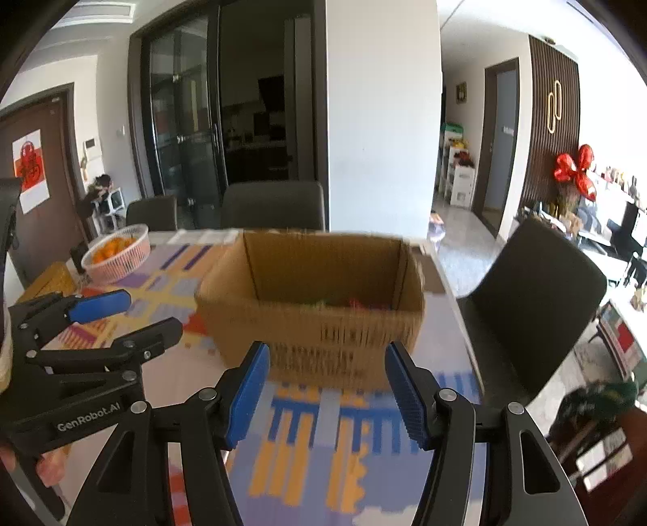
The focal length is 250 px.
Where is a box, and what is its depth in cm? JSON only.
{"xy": [266, 289], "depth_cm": 40.2}
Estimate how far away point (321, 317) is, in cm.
21.7
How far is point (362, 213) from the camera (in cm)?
141.6
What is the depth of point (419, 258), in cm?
57.4
